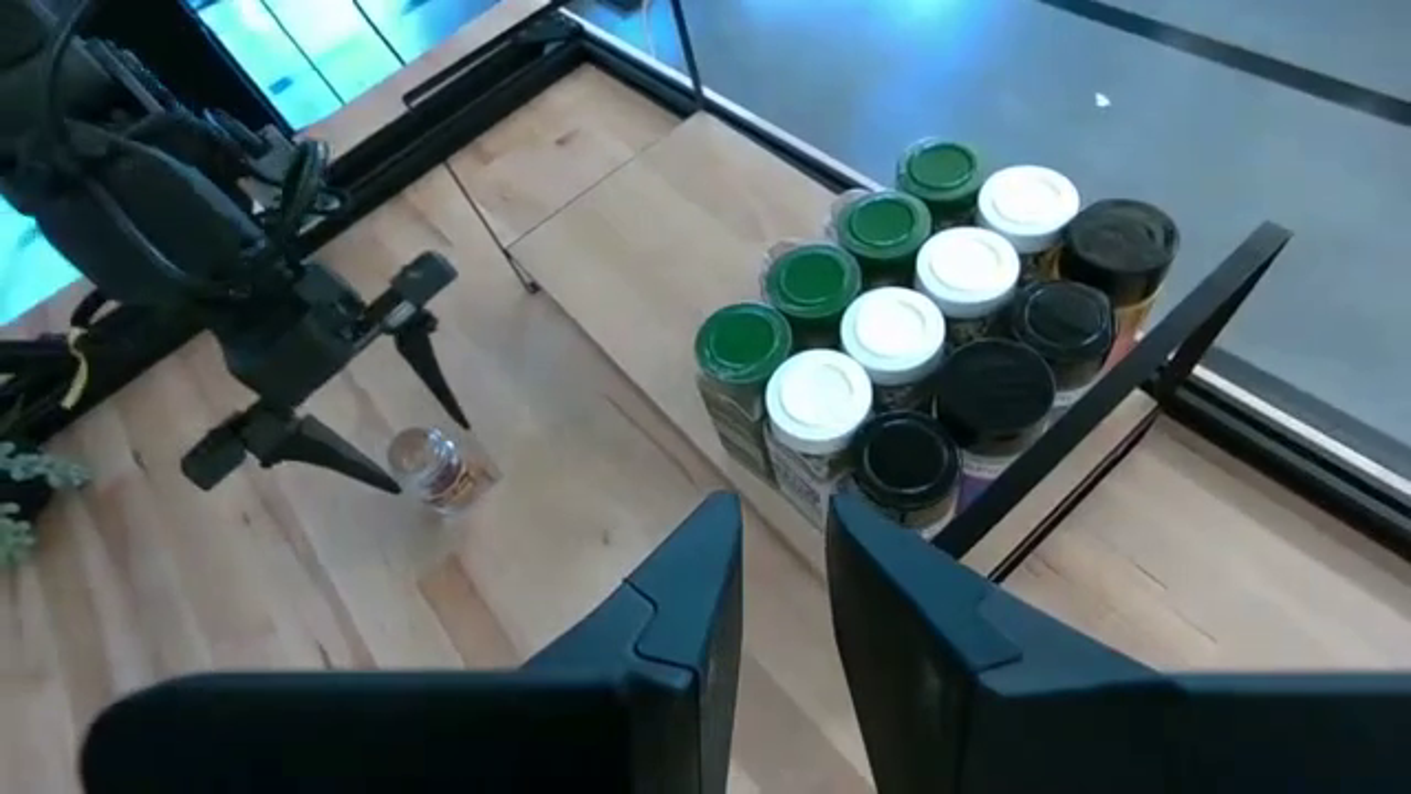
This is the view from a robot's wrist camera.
To sit at the horizontal centre of the frame, the small spice jar @ (993,378) should move left.
For it to be horizontally centred in the picture, the green-lidded spice jar @ (938,166) would have to travel to the left.
In image terms, the vertical direction the green-lidded spice jar @ (938,166) must move to reach the small spice jar @ (993,378) is down.
